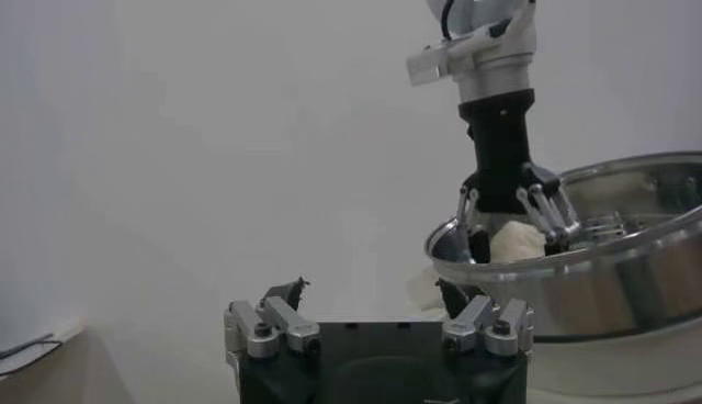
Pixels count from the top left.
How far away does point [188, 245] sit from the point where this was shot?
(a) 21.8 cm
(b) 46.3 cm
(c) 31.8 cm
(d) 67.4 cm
d
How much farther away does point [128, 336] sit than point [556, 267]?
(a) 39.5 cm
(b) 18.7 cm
a
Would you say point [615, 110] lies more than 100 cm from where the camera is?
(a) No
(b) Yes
a
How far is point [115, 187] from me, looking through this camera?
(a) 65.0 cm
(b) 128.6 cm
a
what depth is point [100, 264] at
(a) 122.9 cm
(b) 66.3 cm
b
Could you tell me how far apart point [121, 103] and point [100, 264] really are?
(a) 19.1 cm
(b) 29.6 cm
b
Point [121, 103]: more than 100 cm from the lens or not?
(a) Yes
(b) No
b
